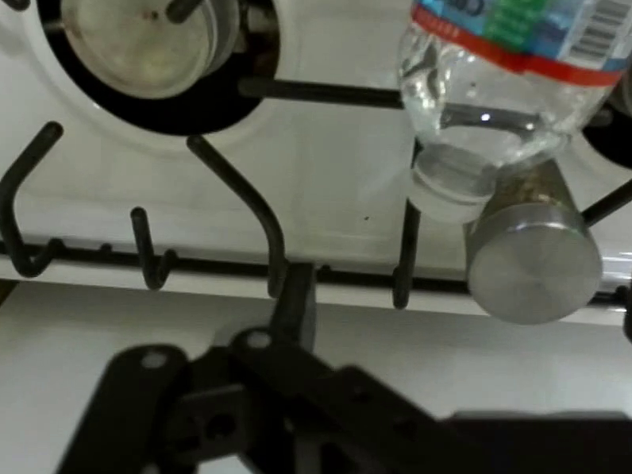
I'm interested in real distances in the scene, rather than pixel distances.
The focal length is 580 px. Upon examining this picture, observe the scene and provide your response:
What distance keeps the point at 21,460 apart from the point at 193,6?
23.9 cm

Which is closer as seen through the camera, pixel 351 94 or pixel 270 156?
pixel 351 94

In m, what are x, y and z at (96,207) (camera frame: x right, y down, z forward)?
(-0.114, -0.016, 0.314)

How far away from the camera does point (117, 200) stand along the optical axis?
0.311m

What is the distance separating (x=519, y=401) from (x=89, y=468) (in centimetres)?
28.3

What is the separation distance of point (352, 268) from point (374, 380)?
22.5 centimetres

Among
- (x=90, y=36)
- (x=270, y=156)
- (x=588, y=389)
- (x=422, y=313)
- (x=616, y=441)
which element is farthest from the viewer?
(x=422, y=313)

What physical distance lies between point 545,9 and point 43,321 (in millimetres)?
338

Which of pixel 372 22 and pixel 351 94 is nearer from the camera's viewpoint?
pixel 351 94

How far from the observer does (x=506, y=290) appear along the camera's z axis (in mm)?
196

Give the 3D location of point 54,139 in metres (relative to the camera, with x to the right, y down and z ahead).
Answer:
(-0.101, -0.038, 0.233)

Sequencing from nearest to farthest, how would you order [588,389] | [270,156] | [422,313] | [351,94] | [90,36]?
[351,94], [90,36], [270,156], [588,389], [422,313]

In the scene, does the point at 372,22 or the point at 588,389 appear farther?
the point at 588,389

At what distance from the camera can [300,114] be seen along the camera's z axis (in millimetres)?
271

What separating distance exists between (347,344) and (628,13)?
251 mm

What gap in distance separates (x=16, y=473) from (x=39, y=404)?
39 millimetres

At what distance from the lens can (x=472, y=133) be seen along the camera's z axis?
173 mm

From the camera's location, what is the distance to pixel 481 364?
33.7 cm

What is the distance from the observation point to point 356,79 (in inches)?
10.09

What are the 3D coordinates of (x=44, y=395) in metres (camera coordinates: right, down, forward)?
(-0.146, 0.085, 0.330)

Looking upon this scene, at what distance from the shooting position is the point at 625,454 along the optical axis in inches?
3.37

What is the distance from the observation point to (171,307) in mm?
368

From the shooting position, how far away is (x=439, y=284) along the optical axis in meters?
0.301
